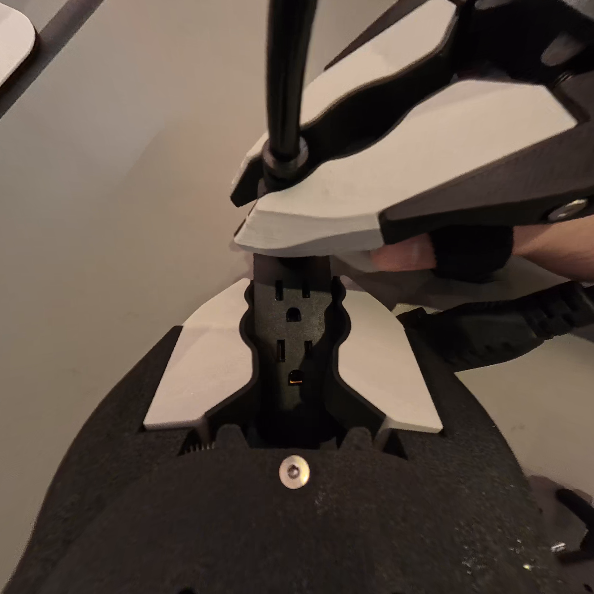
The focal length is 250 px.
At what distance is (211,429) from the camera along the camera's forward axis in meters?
0.064

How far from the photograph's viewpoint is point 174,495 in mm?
46

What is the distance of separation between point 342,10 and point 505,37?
0.597ft

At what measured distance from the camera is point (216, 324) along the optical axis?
0.093 m

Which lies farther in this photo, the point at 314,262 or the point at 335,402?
the point at 314,262

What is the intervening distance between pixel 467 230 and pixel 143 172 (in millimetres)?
184

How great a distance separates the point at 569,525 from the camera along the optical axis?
4.88 inches

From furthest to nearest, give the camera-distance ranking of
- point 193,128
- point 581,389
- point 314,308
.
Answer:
point 193,128, point 581,389, point 314,308

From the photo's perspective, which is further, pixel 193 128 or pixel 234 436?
pixel 193 128

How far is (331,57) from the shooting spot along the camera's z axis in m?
0.177

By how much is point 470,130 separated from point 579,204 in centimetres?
2.8

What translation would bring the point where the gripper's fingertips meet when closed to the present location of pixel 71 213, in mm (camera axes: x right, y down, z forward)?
(-140, -44, 12)

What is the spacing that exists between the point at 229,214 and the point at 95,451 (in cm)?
13.2

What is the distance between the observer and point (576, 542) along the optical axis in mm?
123

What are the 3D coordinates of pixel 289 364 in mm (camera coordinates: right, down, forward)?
(-4, 31, 113)

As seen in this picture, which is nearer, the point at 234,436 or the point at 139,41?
the point at 234,436

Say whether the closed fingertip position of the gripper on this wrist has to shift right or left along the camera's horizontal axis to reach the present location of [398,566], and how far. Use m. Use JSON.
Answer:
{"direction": "right", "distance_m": 0.017}

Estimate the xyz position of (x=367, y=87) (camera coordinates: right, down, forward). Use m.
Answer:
(0.022, -0.066, 0.078)

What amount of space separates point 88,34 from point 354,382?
0.963 ft

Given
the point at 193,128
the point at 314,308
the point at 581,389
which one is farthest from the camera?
the point at 193,128

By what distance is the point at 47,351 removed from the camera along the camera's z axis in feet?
0.462

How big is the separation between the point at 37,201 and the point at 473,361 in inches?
10.43

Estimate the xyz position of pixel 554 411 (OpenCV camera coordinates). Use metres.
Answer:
(0.138, 0.061, 0.134)

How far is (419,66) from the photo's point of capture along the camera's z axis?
7.2 centimetres

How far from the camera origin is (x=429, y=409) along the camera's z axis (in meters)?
0.065

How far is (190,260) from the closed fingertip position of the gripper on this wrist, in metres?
0.065

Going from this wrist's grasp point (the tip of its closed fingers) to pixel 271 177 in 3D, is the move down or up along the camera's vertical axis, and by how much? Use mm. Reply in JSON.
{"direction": "up", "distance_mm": 30}
